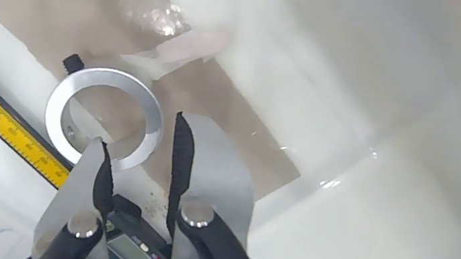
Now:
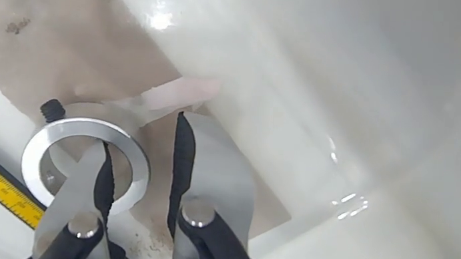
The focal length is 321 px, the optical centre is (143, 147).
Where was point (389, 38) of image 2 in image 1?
out of view
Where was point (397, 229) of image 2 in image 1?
[405, 189]
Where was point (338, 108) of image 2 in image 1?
[340, 59]
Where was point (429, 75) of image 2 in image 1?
[425, 24]
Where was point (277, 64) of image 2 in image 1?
[280, 15]
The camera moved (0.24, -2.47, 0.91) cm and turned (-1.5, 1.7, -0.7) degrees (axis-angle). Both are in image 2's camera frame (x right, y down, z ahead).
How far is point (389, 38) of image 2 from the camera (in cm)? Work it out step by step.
In image 1: out of view, so can't triangulate
Depth by eye ≈ 11.1 cm
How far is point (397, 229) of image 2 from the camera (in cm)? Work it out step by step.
In image 1: (405, 189)
Lens distortion: too large to triangulate
Depth by eye ≈ 16.9 cm
